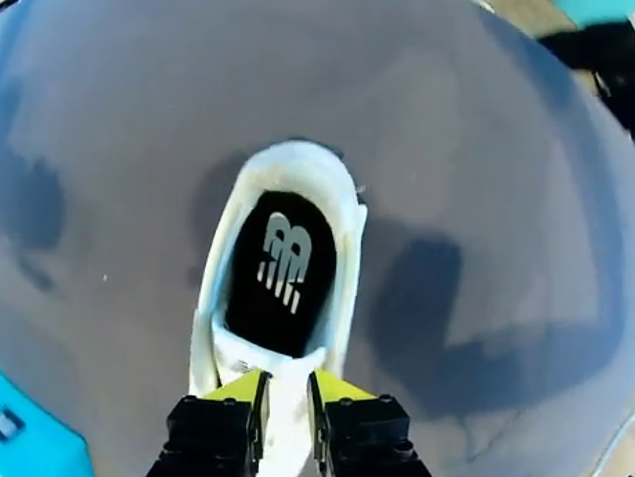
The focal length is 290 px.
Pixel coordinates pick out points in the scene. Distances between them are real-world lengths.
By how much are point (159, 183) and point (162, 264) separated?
6.7 centimetres

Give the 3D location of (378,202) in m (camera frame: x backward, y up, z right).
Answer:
(-0.220, 0.028, 0.047)

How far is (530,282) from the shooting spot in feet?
0.760

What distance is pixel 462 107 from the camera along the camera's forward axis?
0.719 feet

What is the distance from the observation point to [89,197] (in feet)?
0.676

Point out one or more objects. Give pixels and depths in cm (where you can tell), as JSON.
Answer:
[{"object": "black insole", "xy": [281, 267], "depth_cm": 17.6}, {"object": "shoe tongue", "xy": [284, 407]}]

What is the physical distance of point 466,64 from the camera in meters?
0.217

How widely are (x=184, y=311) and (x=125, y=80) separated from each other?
224 mm

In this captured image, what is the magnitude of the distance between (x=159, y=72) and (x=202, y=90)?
5.2cm

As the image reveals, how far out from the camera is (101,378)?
0.214 m

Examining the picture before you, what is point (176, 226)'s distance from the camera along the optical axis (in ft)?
0.697

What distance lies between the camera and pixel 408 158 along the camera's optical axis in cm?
21.9

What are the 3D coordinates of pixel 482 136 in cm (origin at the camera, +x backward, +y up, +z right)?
(-22.2, 9.3, 14.9)

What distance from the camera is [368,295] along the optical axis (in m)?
0.223

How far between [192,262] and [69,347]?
7.44 inches
